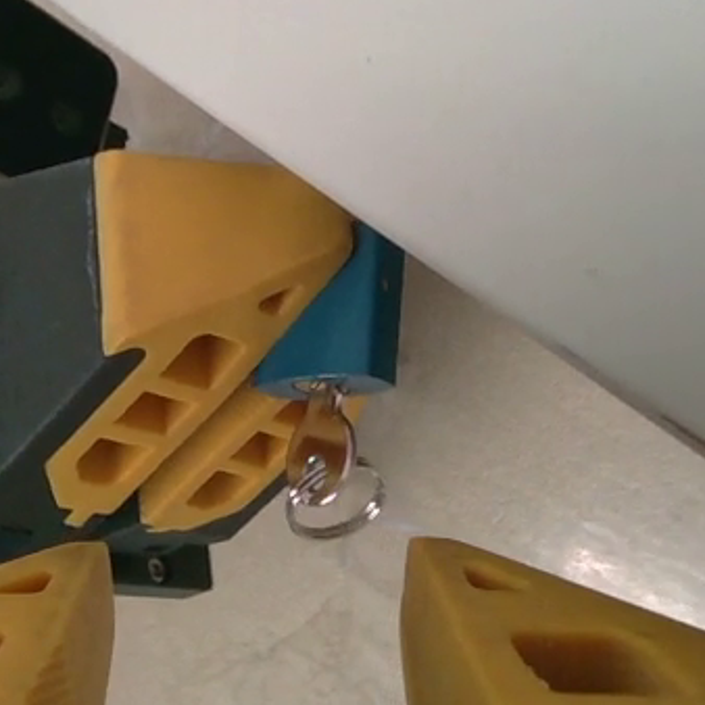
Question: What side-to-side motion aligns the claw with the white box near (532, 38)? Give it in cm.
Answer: right by 2.3 centimetres

